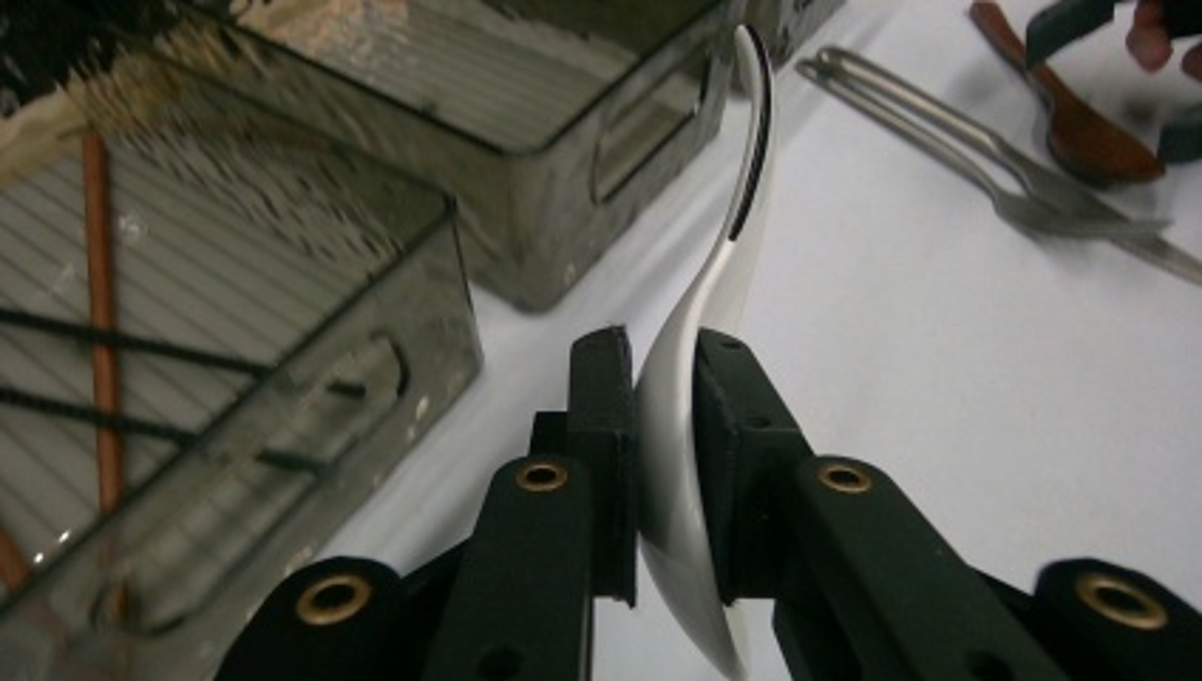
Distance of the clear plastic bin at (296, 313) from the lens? 23.4 cm
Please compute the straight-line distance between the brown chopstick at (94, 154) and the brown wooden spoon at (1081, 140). 46.2 cm
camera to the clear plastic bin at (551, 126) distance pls 30.5 cm
